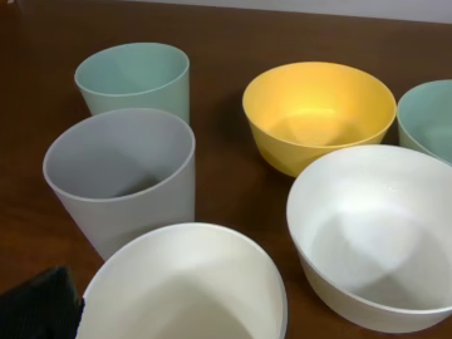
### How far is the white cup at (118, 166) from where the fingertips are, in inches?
7.6

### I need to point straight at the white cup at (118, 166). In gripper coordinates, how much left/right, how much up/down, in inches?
4.0 left and 2.2 down

